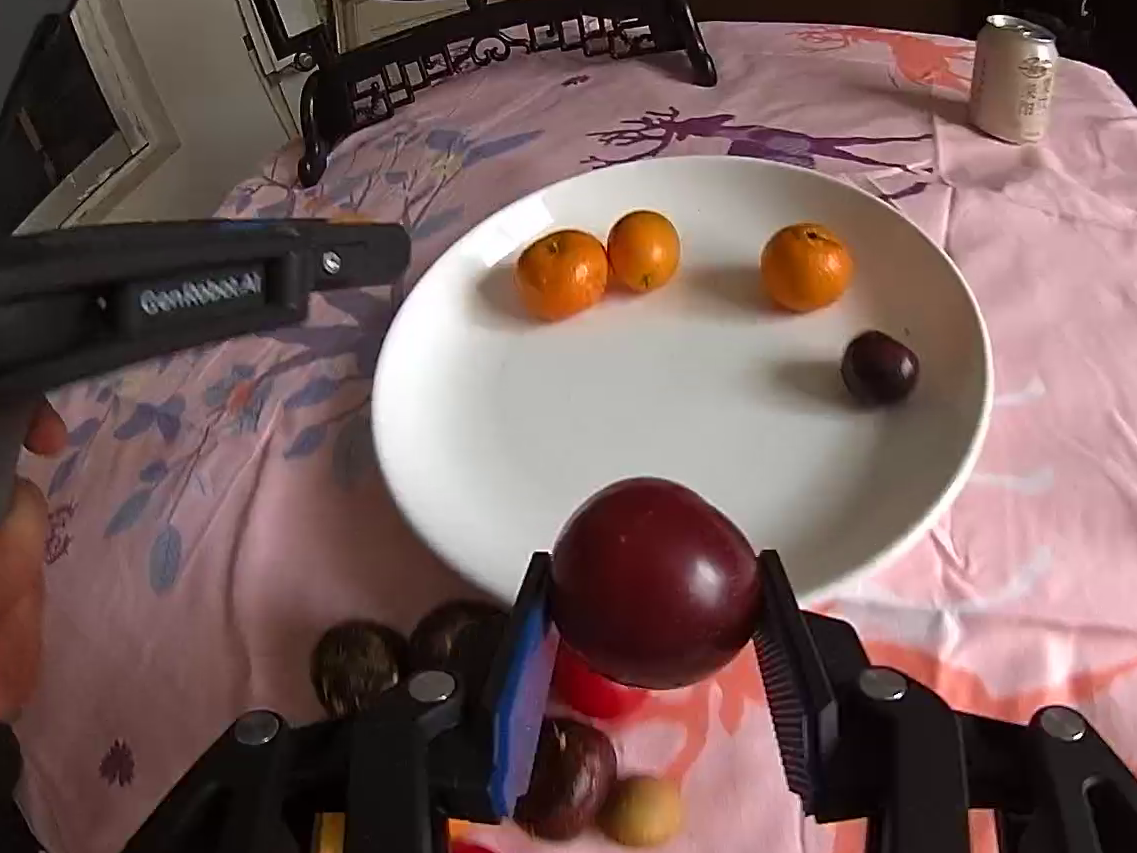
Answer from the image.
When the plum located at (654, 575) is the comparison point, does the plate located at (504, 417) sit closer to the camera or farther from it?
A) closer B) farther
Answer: B
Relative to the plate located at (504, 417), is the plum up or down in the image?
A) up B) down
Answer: B
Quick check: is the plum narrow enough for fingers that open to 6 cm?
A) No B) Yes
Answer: B
